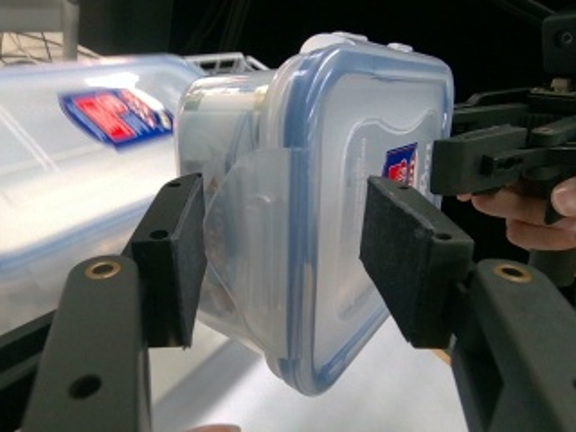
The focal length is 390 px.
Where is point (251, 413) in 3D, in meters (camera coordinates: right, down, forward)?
(-0.038, 0.199, 0.391)

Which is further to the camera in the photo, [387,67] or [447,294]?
[387,67]

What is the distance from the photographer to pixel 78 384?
0.050 metres

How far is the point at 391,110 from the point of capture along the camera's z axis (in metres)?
0.149

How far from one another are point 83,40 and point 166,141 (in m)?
2.005

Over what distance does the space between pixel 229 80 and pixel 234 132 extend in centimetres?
2.4

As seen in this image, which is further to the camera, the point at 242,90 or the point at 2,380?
the point at 242,90

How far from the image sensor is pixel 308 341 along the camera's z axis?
12.7cm

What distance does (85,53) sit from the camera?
5.930ft

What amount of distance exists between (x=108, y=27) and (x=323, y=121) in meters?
1.971

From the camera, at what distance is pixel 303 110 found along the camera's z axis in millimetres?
98

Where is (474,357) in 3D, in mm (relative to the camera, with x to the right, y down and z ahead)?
(36, 27, 78)

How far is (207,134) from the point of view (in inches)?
4.96

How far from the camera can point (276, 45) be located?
1400 millimetres

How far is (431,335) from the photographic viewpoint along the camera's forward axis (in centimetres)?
8.9

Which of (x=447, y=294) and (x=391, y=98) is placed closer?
(x=447, y=294)

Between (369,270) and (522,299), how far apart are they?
4.8cm
